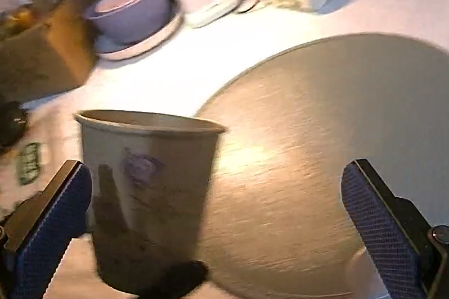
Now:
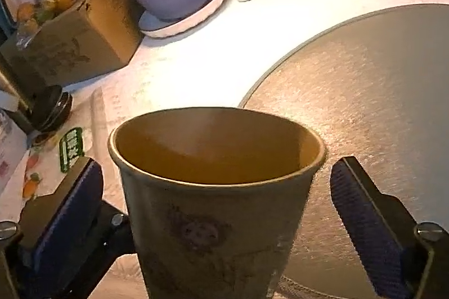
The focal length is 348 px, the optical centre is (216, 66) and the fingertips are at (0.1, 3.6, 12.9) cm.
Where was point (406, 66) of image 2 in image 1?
[344, 89]
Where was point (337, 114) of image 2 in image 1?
[277, 132]
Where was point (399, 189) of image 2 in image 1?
[332, 198]
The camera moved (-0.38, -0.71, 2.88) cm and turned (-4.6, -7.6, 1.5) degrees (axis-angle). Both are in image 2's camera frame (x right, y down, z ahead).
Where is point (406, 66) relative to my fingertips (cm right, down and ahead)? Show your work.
In image 1: (344, 89)
Lens distortion: too large to triangulate
Estimated depth ~ 28.6 cm
Right of the camera ~ 17.6 cm
Down from the camera ~ 0.0 cm
Offset = (right, down, depth) - fingertips = (17.6, 0.0, 28.6) - (0.1, 3.6, 12.9) = (17.5, -3.6, 15.7) cm
Would the fingertips close on that exact spot? no
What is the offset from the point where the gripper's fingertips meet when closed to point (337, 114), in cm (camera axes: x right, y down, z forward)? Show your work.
In image 1: (277, 132)
Lens distortion: too large to triangulate
Estimated depth ~ 28.9 cm
Right of the camera ~ 10.6 cm
Down from the camera ~ 4.2 cm
Offset = (right, down, depth) - fingertips = (10.6, 4.2, 28.9) - (0.1, 3.6, 12.9) = (10.5, 0.6, 16.0) cm
Would the fingertips close on that exact spot? no
